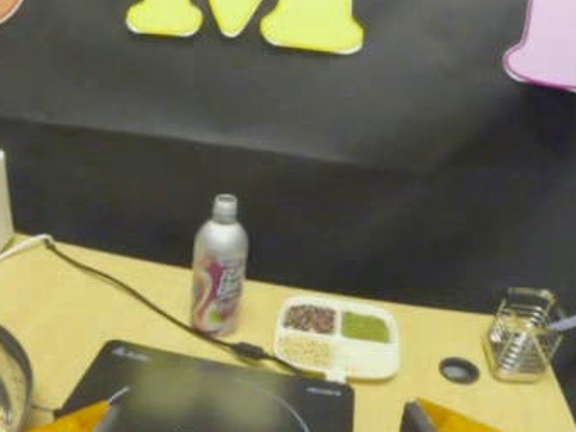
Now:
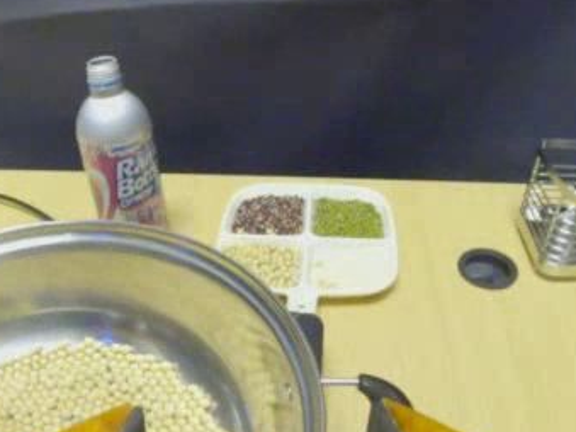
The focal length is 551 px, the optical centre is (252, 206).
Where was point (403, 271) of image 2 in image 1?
[401, 365]
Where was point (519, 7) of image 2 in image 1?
[511, 181]
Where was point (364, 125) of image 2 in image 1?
[380, 257]
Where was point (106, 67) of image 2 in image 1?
[227, 203]
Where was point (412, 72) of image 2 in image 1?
[423, 222]
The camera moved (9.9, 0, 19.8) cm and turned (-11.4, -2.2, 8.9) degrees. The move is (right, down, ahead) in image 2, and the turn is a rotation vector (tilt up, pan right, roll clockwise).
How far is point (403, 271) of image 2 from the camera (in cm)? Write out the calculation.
Same point in image 1: (401, 365)
Lens distortion: too large to triangulate
Estimated depth ≈ 44.6 cm
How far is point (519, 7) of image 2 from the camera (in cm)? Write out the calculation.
Same point in image 1: (511, 181)
Lens distortion: too large to triangulate
Estimated depth ≈ 53.1 cm
